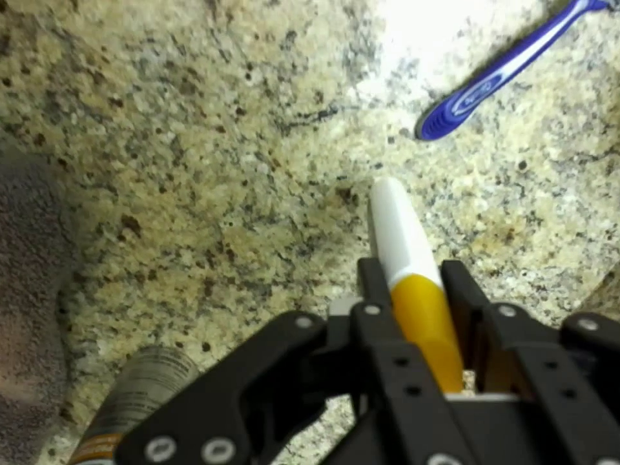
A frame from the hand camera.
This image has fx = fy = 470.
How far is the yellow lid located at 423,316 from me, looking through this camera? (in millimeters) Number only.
139

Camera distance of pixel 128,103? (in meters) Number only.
0.262

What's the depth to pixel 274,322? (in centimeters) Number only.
12.1

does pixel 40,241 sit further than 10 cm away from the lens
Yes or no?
Yes

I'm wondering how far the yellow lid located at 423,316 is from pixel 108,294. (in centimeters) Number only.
22.8

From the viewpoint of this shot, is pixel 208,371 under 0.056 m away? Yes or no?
No

